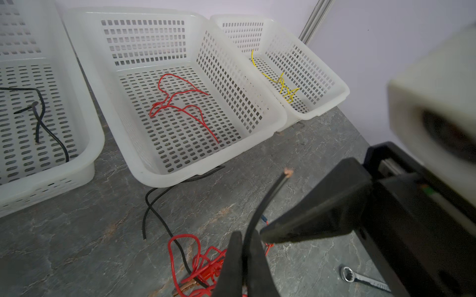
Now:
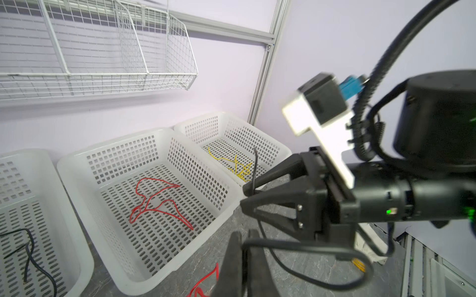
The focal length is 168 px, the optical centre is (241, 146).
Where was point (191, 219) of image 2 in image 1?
[217, 133]
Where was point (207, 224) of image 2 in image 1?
[234, 143]
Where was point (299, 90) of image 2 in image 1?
moved
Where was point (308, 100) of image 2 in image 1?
moved
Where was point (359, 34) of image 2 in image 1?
out of view
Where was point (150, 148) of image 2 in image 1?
[178, 39]
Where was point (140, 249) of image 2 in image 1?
[159, 147]
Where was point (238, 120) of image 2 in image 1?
[289, 36]
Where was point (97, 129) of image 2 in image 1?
out of view
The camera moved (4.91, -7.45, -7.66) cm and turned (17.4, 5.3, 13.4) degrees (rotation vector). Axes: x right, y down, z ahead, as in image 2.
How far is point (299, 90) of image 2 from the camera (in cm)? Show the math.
In image 1: it moved, so can't triangulate
Depth ≈ 13.8 cm
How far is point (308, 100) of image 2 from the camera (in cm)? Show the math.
In image 1: it moved, so can't triangulate
Depth ≈ 13.0 cm
